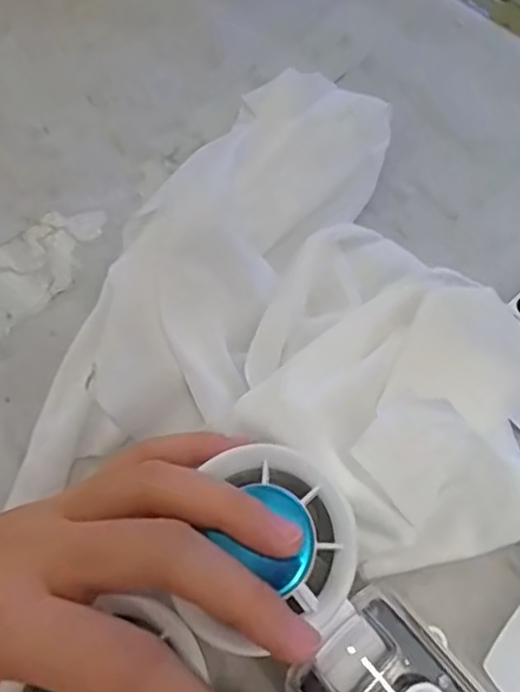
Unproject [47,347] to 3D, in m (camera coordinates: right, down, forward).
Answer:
(-0.092, 0.000, 0.284)

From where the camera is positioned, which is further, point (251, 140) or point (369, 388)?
point (251, 140)

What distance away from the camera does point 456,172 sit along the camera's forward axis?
1.025 feet

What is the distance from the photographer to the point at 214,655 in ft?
0.74

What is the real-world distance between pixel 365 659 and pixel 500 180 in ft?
0.76

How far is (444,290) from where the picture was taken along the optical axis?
23.2 centimetres

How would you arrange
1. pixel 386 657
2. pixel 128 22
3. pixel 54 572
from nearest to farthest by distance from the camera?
1. pixel 54 572
2. pixel 386 657
3. pixel 128 22

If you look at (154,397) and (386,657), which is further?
(154,397)

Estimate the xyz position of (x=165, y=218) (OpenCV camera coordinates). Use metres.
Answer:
(-0.043, -0.058, 0.286)

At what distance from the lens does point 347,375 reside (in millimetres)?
231

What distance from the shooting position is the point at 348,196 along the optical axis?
29.8 cm

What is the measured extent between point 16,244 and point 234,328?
0.13 m

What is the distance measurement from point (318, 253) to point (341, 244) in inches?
0.44

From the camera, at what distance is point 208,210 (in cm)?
28.0

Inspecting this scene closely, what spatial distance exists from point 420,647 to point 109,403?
0.14 metres

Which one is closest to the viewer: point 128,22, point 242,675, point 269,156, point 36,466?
point 242,675

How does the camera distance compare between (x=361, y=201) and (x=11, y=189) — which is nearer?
(x=361, y=201)

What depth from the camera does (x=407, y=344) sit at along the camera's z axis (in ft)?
0.76

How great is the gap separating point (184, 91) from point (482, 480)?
27.3 centimetres

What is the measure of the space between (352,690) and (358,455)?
68 mm

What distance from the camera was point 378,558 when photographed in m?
0.23

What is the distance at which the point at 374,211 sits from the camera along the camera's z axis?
0.982 ft

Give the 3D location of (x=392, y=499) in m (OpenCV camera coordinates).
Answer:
(0.047, 0.053, 0.222)
